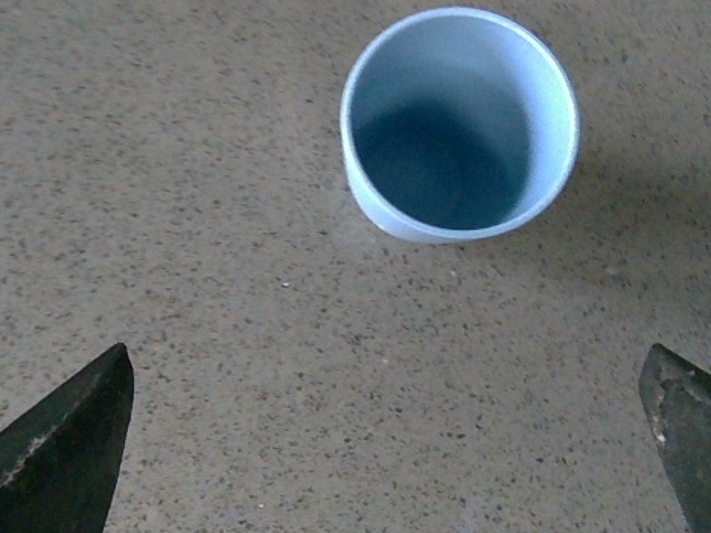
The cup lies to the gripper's right.
